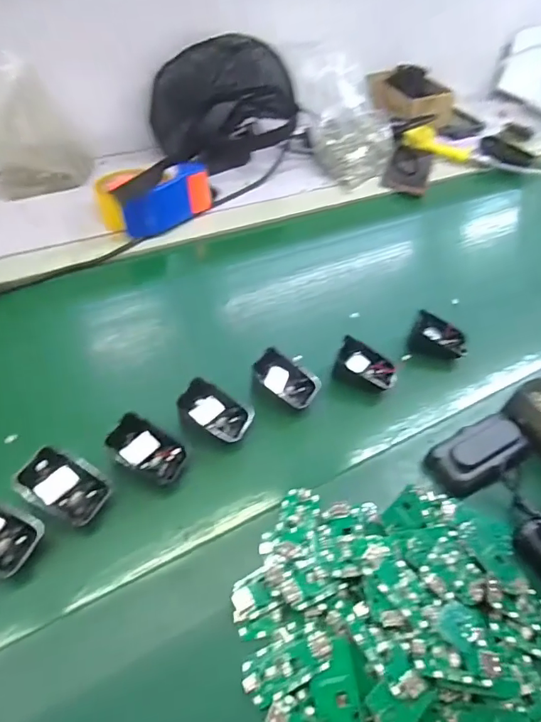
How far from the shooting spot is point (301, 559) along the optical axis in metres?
0.378

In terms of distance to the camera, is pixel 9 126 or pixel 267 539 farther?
pixel 9 126

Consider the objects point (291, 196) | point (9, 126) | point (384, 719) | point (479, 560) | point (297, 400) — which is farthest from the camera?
point (291, 196)

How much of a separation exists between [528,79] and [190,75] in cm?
89.8

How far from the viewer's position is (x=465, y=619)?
1.157 ft

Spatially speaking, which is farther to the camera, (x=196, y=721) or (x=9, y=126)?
(x=9, y=126)

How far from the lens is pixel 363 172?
2.709 ft

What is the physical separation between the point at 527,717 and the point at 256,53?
903mm

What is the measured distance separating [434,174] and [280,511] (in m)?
0.723

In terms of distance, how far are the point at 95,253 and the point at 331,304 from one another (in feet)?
1.074

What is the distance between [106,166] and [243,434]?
1.913 feet

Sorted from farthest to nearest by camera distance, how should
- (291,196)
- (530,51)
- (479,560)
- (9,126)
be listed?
(530,51), (291,196), (9,126), (479,560)

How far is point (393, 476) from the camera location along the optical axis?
464mm

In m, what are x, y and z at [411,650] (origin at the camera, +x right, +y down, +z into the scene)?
(0.100, 0.206, 0.335)

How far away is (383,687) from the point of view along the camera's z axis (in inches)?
12.62

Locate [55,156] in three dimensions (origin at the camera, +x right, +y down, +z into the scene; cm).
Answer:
(-33.8, -32.2, 74.0)

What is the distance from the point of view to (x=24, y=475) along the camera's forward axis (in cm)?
37.8

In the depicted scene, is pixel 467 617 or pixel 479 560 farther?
pixel 479 560

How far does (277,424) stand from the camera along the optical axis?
19.01 inches

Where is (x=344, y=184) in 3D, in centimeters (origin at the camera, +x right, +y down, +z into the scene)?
(12.7, -30.4, 81.3)

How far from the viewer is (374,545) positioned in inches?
14.75

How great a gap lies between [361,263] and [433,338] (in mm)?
179

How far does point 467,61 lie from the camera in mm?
1365
